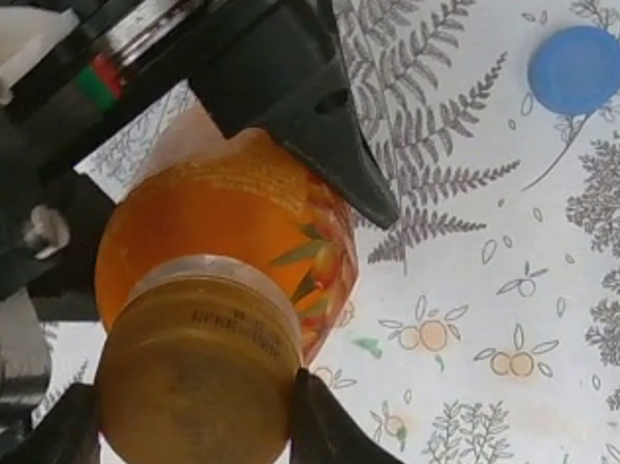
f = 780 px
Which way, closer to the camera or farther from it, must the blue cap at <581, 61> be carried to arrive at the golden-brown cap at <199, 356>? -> closer
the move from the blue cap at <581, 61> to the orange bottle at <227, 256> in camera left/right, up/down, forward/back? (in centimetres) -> 14.0 to the left, 8.2 down, 13.4 back
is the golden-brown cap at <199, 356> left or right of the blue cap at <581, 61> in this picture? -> left
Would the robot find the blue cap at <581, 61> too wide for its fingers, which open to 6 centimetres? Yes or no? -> No.
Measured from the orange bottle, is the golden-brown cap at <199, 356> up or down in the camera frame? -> down
